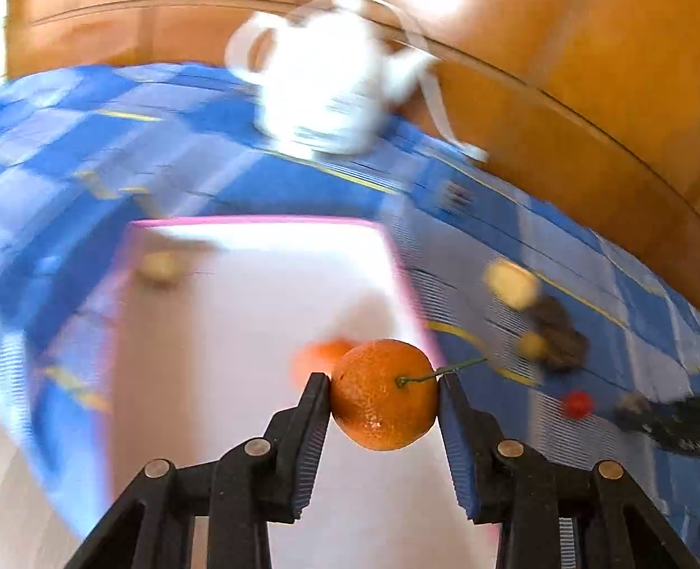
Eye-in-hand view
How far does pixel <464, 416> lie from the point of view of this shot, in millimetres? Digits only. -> 82
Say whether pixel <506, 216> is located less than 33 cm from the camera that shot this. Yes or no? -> no
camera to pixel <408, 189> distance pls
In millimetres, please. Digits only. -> 368
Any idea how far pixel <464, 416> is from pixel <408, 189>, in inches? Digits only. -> 12.6
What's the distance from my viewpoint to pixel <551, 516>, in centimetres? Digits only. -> 4.4
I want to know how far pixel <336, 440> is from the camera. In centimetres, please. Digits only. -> 18.0
